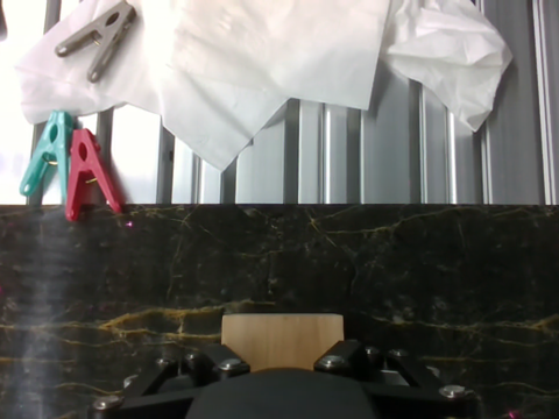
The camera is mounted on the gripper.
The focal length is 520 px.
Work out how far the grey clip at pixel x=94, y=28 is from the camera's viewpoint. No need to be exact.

Looks like 33 centimeters.

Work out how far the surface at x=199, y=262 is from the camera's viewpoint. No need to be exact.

Looks like 32 centimeters.

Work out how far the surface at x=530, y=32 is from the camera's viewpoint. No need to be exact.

Looks like 34 centimeters.

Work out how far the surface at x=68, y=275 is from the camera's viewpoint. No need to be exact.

Looks like 32 centimeters.

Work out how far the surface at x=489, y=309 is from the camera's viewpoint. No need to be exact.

Looks like 32 centimeters.

